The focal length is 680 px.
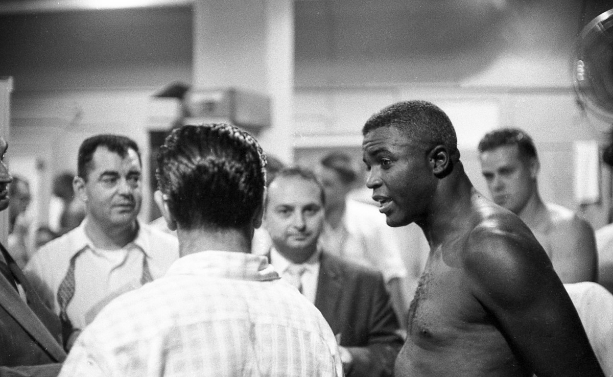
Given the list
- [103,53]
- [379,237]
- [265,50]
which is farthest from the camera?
[103,53]

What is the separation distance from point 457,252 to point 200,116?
110 inches

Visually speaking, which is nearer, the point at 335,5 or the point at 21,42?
the point at 335,5

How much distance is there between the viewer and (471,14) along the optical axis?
5836 mm

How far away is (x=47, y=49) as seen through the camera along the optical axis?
7129 mm

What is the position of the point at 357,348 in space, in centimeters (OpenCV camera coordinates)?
(16, 52, 220)

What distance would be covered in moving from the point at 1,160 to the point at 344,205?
237cm

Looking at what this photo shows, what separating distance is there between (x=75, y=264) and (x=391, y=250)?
77.8 inches

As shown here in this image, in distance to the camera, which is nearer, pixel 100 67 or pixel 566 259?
pixel 566 259

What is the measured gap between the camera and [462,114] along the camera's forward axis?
10.9ft

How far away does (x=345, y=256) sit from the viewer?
3684mm

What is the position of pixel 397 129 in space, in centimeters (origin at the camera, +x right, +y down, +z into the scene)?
(23, -15, 169)

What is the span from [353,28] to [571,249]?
3489 mm

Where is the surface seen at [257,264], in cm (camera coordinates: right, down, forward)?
(-9, 13, 119)

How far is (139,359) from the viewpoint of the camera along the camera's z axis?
1.06 metres

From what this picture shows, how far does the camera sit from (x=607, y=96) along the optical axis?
243cm

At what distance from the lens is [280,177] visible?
2.56 meters

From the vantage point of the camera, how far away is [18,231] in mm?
4480

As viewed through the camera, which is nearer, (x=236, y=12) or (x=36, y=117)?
(x=236, y=12)

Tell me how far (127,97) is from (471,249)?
5.91m

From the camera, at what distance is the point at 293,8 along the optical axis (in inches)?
228

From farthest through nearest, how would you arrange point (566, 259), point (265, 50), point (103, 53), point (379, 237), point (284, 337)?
point (103, 53) → point (265, 50) → point (379, 237) → point (566, 259) → point (284, 337)

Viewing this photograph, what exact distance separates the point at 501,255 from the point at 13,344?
3.97 ft
